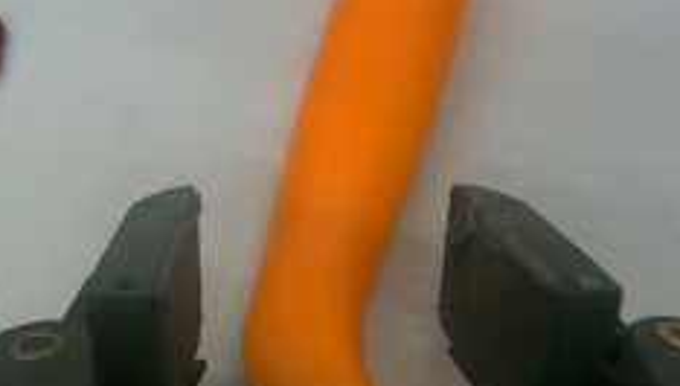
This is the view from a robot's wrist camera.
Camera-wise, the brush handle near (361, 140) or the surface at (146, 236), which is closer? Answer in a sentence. Looking at the brush handle near (361, 140) and the surface at (146, 236), the camera sits closer to the surface at (146, 236).
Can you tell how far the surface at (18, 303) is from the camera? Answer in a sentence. Relative to the camera, the surface at (18, 303) sits at a depth of 12.1 cm.
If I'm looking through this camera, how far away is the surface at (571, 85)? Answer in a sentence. The surface at (571, 85) appears at a camera distance of 13.0 cm.
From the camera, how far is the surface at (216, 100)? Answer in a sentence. The scene depth at the surface at (216, 100) is 13.4 cm.
